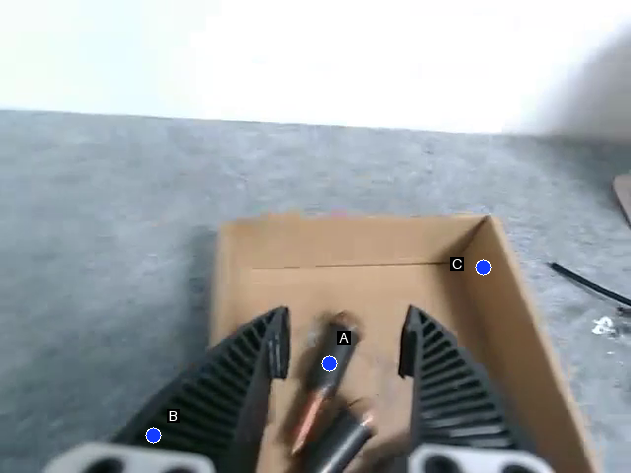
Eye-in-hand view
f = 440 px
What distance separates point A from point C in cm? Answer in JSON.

{"estimate_cm": 10.5}

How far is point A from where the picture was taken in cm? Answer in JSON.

{"estimate_cm": 22.7}

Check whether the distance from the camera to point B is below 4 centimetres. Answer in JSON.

{"estimate": false}

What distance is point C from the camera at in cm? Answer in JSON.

{"estimate_cm": 25.8}

